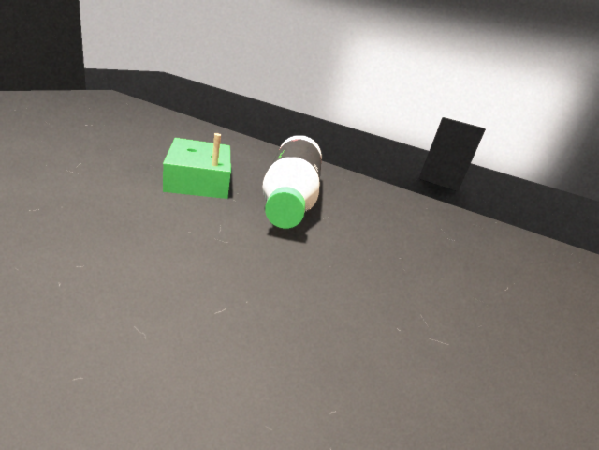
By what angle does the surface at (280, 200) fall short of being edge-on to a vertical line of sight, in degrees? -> 0
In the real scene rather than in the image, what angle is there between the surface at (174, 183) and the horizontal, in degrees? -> 90
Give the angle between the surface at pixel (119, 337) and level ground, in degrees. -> 0
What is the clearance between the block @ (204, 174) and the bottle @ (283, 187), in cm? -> 3.1
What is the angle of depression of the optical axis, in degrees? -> 27
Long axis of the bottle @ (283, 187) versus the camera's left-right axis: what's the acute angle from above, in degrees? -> 85
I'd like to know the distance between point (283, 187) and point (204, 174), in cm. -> 8.2
